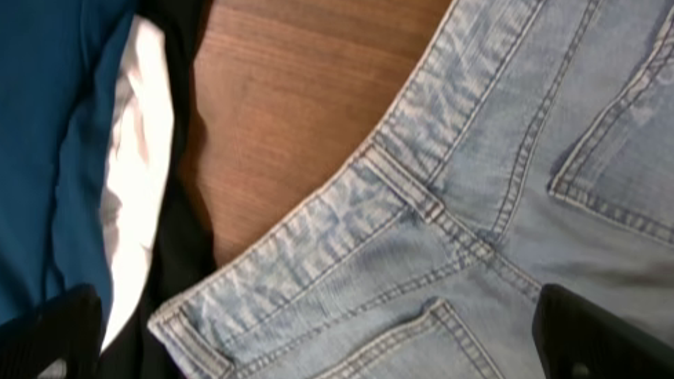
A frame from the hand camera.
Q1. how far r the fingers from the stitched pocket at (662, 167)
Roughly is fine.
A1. ~9 inches

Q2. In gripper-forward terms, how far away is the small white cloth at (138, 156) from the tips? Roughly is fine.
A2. ~6 inches

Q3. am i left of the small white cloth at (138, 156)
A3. no

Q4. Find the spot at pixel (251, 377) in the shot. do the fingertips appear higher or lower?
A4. higher

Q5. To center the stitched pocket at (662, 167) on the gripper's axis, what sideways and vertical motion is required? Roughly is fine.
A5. right: 7 inches, down: 2 inches

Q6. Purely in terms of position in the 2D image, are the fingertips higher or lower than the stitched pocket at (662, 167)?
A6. lower

